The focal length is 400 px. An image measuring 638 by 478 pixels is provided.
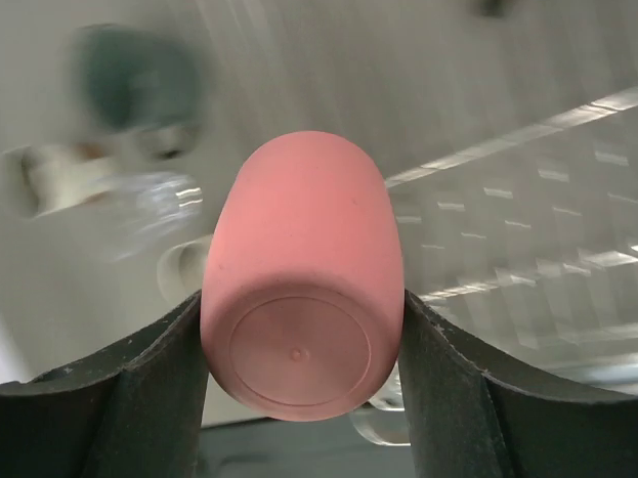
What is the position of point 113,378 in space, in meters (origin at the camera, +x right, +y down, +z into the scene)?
(-0.037, 0.025, 0.071)

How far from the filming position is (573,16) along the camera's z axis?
28.4 centimetres

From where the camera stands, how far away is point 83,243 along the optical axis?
55.9cm

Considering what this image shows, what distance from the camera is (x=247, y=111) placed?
0.40 m

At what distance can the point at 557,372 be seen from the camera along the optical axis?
358 millimetres

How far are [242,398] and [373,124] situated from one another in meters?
0.29

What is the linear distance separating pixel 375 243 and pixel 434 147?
0.26 meters

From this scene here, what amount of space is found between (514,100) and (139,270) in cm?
47.2

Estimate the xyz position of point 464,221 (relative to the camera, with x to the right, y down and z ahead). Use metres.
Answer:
(0.128, -0.015, 0.354)

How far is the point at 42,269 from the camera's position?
0.62 m

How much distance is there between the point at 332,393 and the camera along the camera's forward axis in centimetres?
11.6

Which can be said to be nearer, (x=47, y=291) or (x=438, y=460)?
(x=438, y=460)

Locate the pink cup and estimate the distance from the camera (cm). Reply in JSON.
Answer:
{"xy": [296, 214], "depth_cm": 11.5}

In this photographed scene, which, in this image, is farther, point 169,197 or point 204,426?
point 204,426

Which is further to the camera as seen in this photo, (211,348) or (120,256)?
(120,256)

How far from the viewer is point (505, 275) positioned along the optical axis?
1.158 feet

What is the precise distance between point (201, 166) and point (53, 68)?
0.24 metres

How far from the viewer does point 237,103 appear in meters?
0.41
